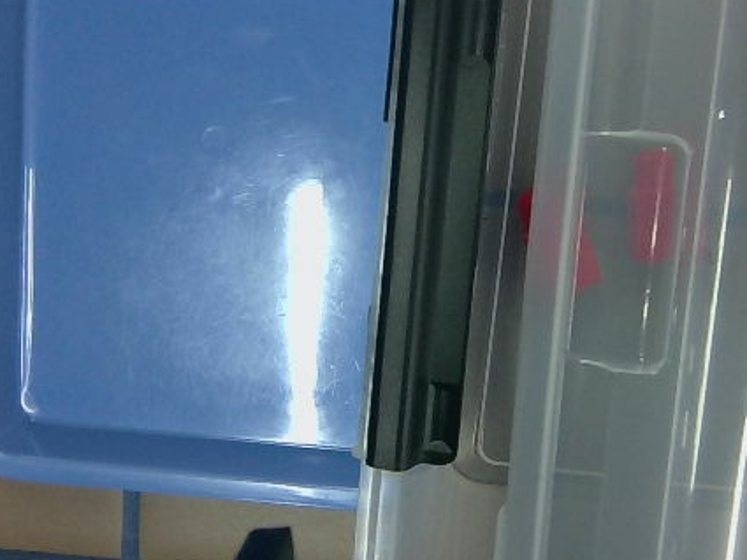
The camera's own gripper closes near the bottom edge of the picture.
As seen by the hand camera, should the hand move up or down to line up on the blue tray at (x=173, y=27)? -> Up
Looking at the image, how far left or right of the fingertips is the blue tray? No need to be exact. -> 0.18 meters left
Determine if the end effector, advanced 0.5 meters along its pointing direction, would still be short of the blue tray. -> No
